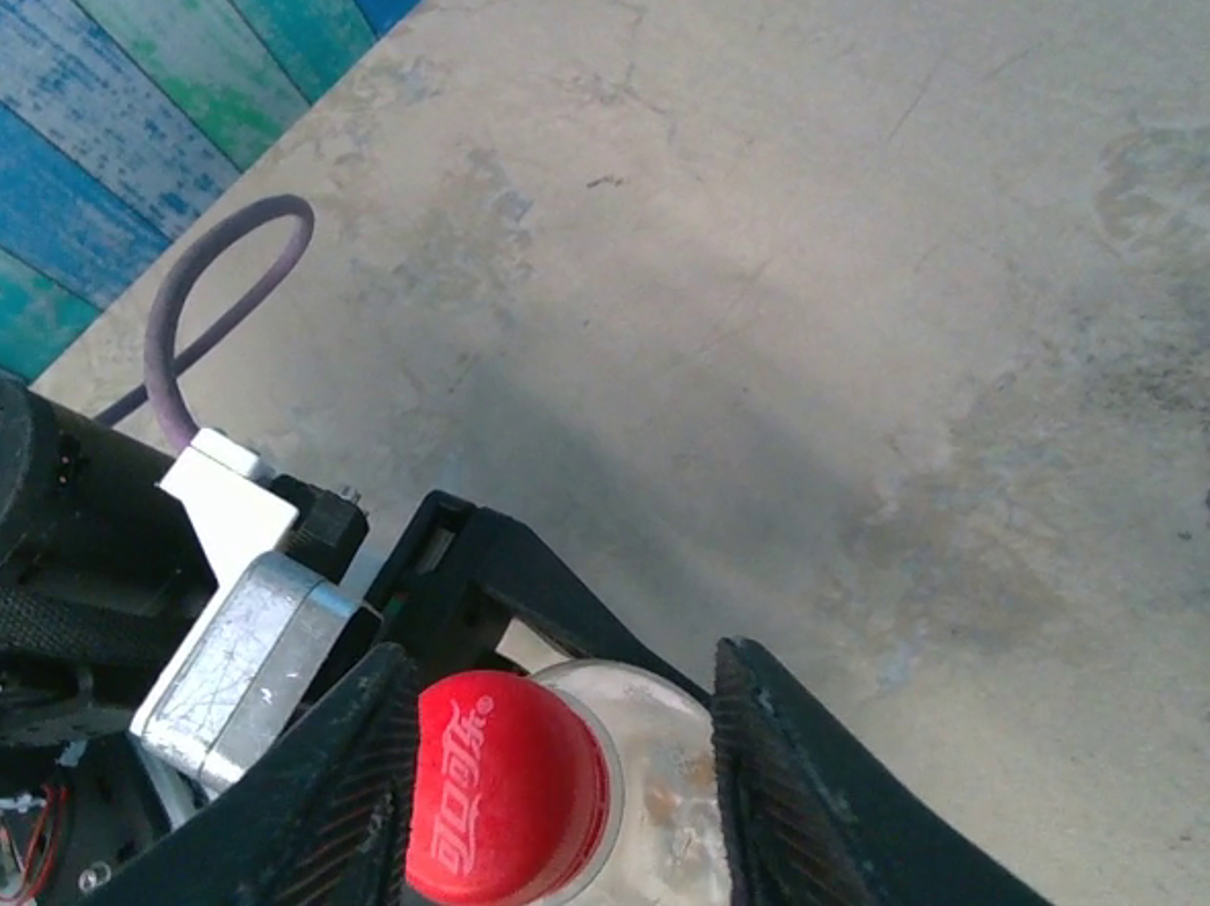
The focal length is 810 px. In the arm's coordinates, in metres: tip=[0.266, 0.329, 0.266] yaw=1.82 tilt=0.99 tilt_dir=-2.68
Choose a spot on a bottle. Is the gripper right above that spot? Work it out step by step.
Bottle: pixel (565, 777)
Where the gripper would land: (778, 778)
Offset right in the picture ≈ -0.008 m
Offset up in the picture ≈ -0.009 m
Picture right, in the arm's axes = (cos(yaw), sin(yaw)) = (cos(1.82), sin(1.82)) = (-0.247, 0.969)
Picture up, in the arm's axes = (-sin(yaw), cos(yaw)) = (-0.969, -0.247)
Move = offset right × picture right + offset up × picture up = -0.008 × (-0.247, 0.969) + (-0.009) × (-0.969, -0.247) = (0.011, -0.006) m
New position = tip + move = (0.266, 0.329) + (0.011, -0.006) = (0.277, 0.323) m
Distance to move = √(0.011² + (-0.006)²) = 0.013 m
Lined up (within 0.02 m)? 0.013 < 0.02, so yes
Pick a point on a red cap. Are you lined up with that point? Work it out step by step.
Red cap: pixel (509, 802)
Where the gripper would land: (778, 778)
Offset right in the picture ≈ -0.013 m
Offset up in the picture ≈ -0.013 m
Picture right, in the arm's axes = (cos(yaw), sin(yaw)) = (cos(1.82), sin(1.82)) = (-0.247, 0.969)
Picture up, in the arm's axes = (-sin(yaw), cos(yaw)) = (-0.969, -0.247)
Move = offset right × picture right + offset up × picture up = -0.013 × (-0.247, 0.969) + (-0.013) × (-0.969, -0.247) = (0.016, -0.009) m
New position = tip + move = (0.266, 0.329) + (0.016, -0.009) = (0.282, 0.320) m
Distance to move = √(0.016² + (-0.009)²) = 0.018 m
Lined up (within 0.02 m)? 0.018 < 0.02, so yes
